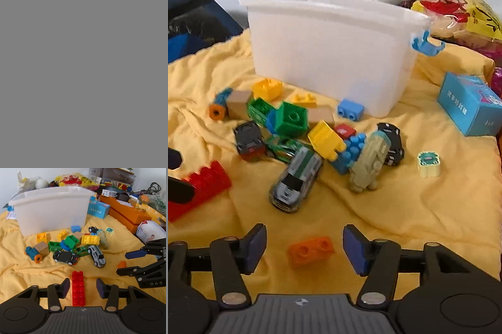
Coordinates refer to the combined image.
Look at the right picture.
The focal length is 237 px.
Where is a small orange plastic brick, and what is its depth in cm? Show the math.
Pixel: (311, 249)
Edge pixels: (287, 257), (333, 246)
Apparent span = sqrt((333 - 287)^2 + (257 - 246)^2) = 47 px
Physical span ≈ 3.5 cm
Distance from the camera = focal length * physical span / apparent span = 237 * 3.5 / 47 = 17.6 cm
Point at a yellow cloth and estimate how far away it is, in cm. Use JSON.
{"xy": [419, 214], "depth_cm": 19.8}
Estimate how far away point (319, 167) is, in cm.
22.4
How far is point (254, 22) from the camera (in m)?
0.304
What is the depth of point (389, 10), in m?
0.314
